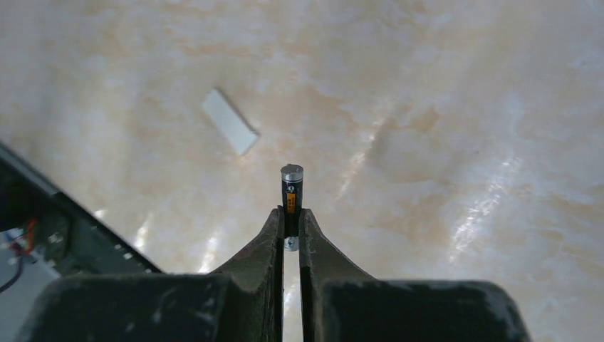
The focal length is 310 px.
The spot at x=350, y=58 sits deeper in the scene than the spot at x=247, y=273, by 6.1 inches.
From the look of it, the spot at x=195, y=194 is 12.4 inches from the camera.
Seen from the camera, the spot at x=456, y=103 lies at a depth of 8.2 inches.
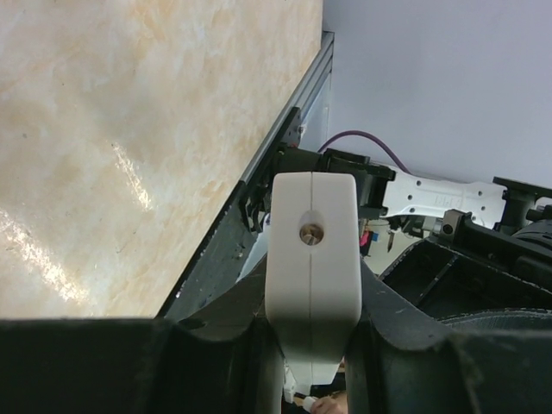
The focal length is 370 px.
From the look of it, the spot at x=464, y=273 is 7.5 inches from the camera.
Seen from the camera, the spot at x=34, y=72 lies at a depth of 6.7 inches.
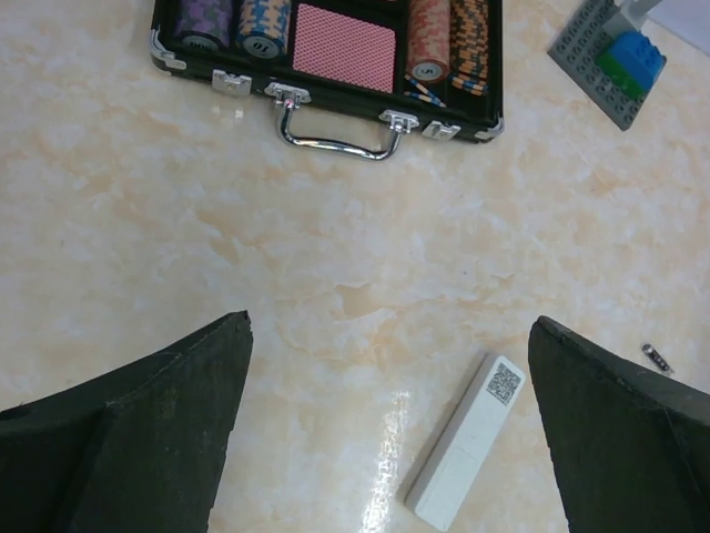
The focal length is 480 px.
From the look of it, the spot at x=232, y=291 is 14.7 inches from the camera.
Seen from the camera, the spot at x=129, y=250 lies at a depth of 14.1 inches.
